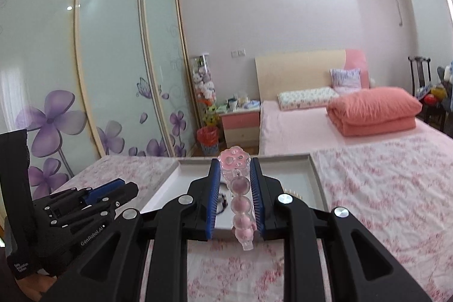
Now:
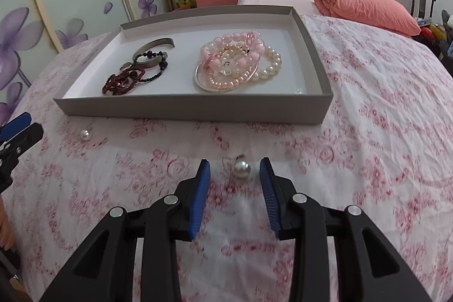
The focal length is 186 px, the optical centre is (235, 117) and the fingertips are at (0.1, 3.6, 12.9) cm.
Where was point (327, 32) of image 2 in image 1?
[335, 165]
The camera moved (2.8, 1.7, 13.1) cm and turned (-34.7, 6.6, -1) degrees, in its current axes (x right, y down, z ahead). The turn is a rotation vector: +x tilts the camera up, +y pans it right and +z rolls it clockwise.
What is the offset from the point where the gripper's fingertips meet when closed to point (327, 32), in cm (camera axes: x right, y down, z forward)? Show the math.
Same point in image 1: (335, 165)
Lens distortion: too large to triangulate
Estimated depth ≈ 25.3 cm
Right of the camera ≈ 15.0 cm
Down from the camera ≈ -13.9 cm
Offset = (right, down, depth) - fingertips = (15.0, -13.9, 25.3) - (0.1, 3.6, 12.9) = (14.9, -17.5, 12.4) cm
Would closing now pinch that exact spot? no
